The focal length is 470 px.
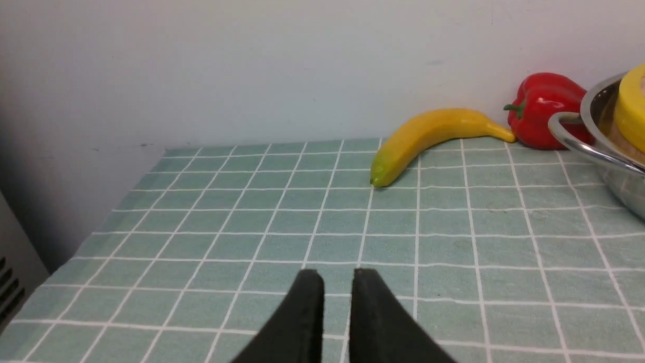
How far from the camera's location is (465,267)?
1.179 ft

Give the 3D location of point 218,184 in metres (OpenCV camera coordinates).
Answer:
(-0.113, 0.004, 0.516)

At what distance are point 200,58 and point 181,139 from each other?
11.8 cm

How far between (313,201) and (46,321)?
0.24m

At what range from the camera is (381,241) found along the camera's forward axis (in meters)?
0.40

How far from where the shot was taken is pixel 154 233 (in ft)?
1.49

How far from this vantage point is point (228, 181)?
1.705 feet

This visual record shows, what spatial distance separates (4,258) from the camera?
601mm

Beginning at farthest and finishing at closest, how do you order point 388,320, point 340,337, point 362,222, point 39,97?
1. point 39,97
2. point 362,222
3. point 340,337
4. point 388,320

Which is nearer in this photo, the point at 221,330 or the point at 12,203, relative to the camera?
the point at 221,330

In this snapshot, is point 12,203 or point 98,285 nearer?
point 98,285

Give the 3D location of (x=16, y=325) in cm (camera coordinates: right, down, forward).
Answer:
(-23.7, 11.2, 36.9)

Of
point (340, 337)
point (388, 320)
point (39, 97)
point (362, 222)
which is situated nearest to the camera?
point (388, 320)

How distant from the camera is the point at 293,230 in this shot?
427 mm

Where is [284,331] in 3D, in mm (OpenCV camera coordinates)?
(-7, 27, 85)

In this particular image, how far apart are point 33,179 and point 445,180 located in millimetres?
587

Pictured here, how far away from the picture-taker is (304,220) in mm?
439

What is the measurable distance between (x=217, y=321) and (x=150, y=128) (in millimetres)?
347

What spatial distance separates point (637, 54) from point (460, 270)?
31.0cm

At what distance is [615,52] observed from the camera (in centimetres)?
47.5

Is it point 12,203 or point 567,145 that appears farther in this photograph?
point 12,203

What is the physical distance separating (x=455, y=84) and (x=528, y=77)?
7.3 centimetres

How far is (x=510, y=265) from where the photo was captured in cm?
35.6
